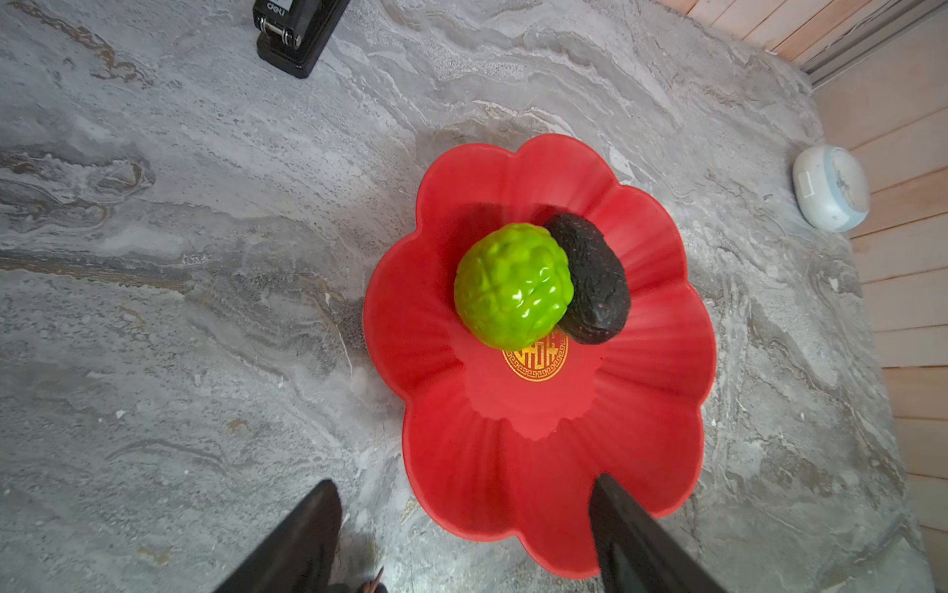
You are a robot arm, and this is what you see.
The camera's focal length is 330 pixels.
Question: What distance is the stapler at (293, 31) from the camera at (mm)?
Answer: Looks like 201mm.

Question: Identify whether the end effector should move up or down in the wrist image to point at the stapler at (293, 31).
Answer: It's up.

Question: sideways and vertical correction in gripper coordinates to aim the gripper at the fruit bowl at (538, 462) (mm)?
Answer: You'd move 53mm right and 105mm down.

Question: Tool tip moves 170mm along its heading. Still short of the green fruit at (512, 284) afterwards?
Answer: nope

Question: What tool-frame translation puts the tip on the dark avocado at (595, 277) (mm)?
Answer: Looks like 89mm right, 4mm up and 140mm forward.

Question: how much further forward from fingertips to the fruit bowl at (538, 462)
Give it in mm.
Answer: About 97mm, forward only.

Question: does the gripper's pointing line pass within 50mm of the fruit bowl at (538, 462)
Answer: nope

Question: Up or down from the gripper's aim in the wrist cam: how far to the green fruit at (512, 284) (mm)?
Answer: That's 16mm up, gripper frame.

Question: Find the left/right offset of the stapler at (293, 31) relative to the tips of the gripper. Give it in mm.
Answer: That's 101mm left.

